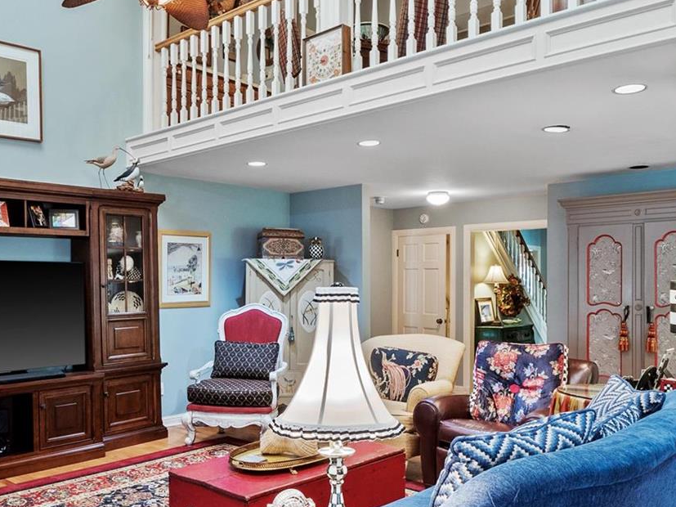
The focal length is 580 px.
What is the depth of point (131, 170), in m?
4.975
